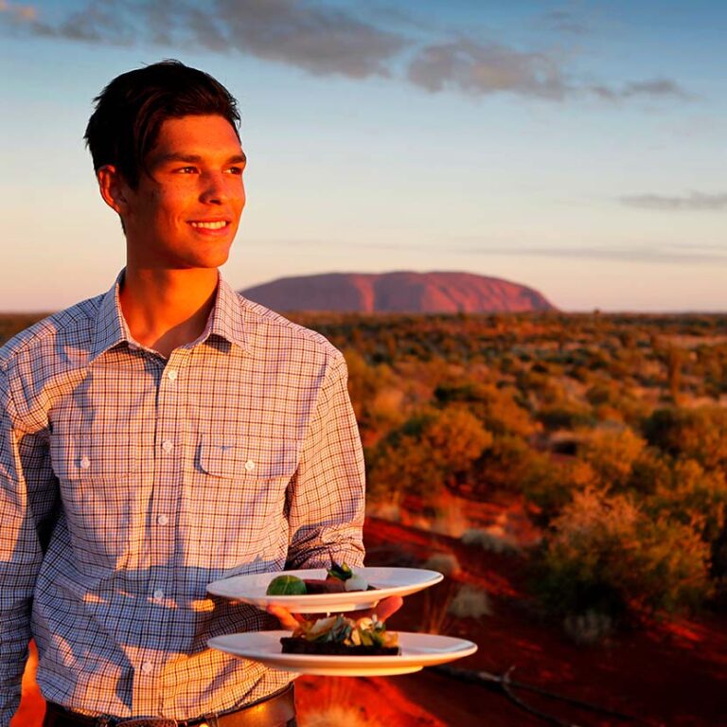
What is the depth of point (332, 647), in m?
1.975
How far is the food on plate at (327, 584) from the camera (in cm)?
206.2
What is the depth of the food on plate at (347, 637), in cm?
200.0
